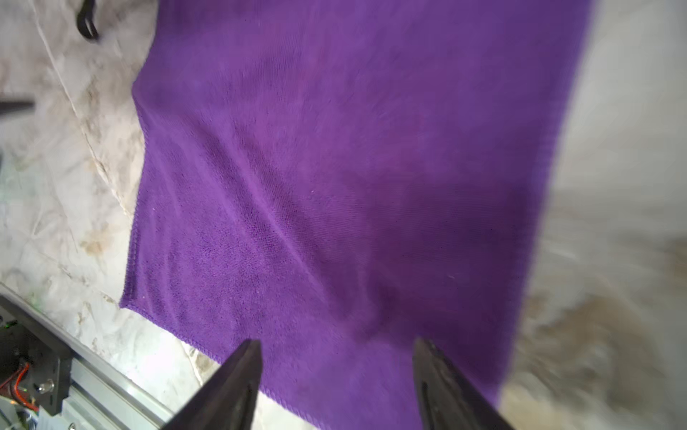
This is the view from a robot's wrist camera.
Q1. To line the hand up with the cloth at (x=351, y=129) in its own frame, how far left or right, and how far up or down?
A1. 0.6 centimeters to the right, then 6.6 centimeters up

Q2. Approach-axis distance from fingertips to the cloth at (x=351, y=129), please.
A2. 8.3 centimeters

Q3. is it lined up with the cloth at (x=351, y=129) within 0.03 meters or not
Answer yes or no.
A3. no

